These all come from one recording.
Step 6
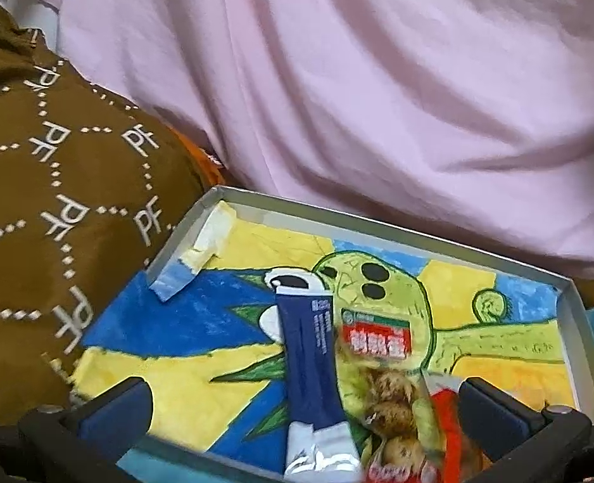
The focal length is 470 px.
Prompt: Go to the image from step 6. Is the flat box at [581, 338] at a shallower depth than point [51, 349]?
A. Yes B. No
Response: B

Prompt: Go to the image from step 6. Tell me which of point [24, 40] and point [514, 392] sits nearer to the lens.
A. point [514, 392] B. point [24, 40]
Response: A

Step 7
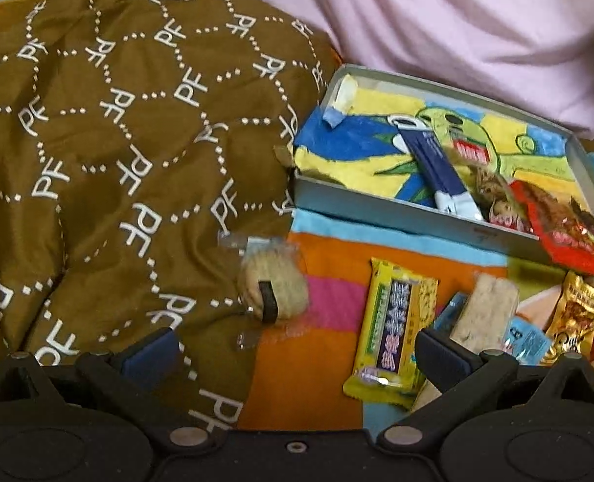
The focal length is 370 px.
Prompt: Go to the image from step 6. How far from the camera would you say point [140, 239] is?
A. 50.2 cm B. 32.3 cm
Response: B

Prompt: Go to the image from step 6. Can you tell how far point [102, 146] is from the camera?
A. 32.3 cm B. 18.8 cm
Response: A

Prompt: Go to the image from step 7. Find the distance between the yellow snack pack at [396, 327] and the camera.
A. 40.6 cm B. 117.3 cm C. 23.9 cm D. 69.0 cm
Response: C

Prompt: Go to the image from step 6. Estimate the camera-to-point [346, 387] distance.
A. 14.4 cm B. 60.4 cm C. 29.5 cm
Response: C

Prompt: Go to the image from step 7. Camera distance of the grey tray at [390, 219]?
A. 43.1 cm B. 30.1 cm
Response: B

